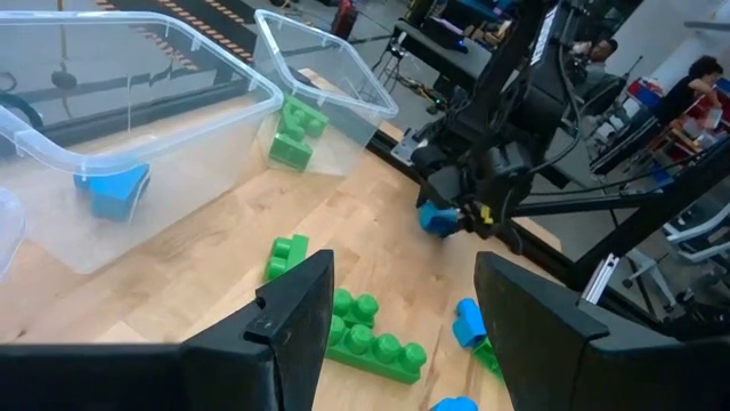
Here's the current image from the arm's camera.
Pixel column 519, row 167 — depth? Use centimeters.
Around 45.1 centimeters
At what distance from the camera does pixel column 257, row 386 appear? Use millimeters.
Around 55 millimeters
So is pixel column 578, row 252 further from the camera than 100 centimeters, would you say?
No
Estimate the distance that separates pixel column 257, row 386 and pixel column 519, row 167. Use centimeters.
Around 45.1 centimeters
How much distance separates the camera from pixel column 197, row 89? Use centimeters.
Around 46.3 centimeters
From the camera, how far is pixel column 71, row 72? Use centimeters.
Around 37.5 centimeters
